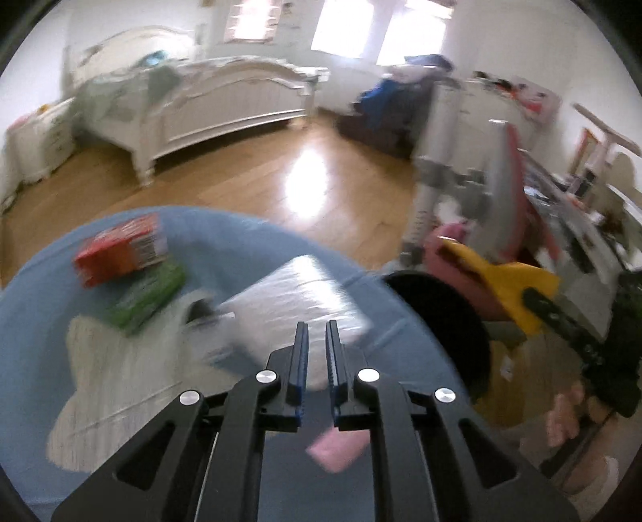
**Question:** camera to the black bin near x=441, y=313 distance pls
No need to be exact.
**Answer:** That's 458 millimeters.

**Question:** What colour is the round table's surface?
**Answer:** Blue

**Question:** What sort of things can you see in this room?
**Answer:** There is a bed, a small white nightstand, windows, a round table with packets and a cloth on it, and a black gripper.

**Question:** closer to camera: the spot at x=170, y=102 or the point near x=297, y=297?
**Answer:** The point near x=297, y=297 sits closer.

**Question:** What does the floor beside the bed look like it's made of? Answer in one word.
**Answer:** Wood

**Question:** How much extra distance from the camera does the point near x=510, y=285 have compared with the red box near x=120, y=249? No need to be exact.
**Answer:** Around 29 millimeters, I think.

